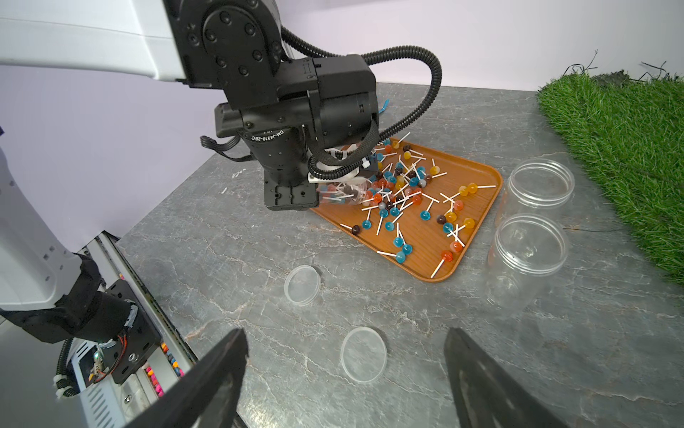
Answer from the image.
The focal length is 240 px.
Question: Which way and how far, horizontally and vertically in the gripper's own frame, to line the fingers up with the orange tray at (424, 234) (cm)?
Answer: Shift 12.0cm to the right and 10.8cm down.

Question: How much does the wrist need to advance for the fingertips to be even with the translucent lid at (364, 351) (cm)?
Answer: Close to 12.8cm.

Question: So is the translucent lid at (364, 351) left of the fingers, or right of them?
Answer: It's right for the translucent lid at (364, 351).

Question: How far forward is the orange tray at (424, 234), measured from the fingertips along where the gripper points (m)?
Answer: Estimated 0.249m.

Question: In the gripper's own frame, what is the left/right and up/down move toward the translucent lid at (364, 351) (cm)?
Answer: Move 2.4cm to the right and 19.1cm down.

